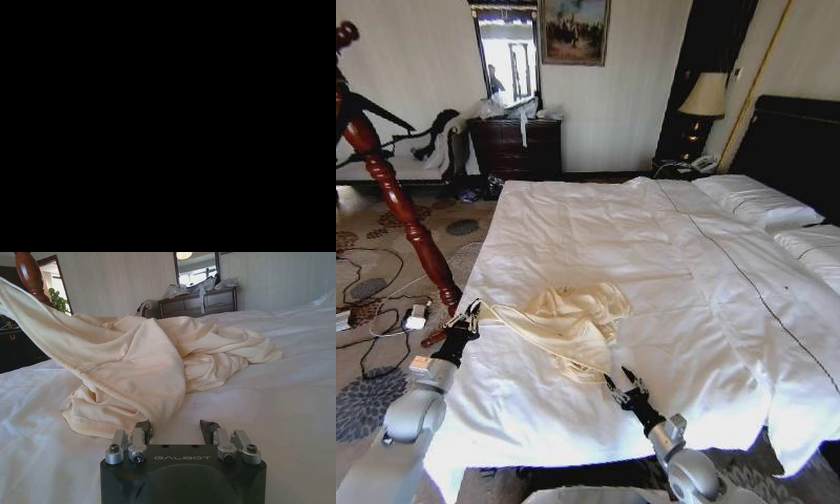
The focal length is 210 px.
Input: Report the depth value at pixel (272, 303).
A. 5 feet B. 10 feet
Output: B
Input: What's the distance from my viewpoint to pixel (287, 262)?
A. 18 feet B. 10 feet
Output: B
Input: Give me the range from the camera to pixel (78, 298).
A. 26 feet B. 14 feet C. 48 feet
Output: B
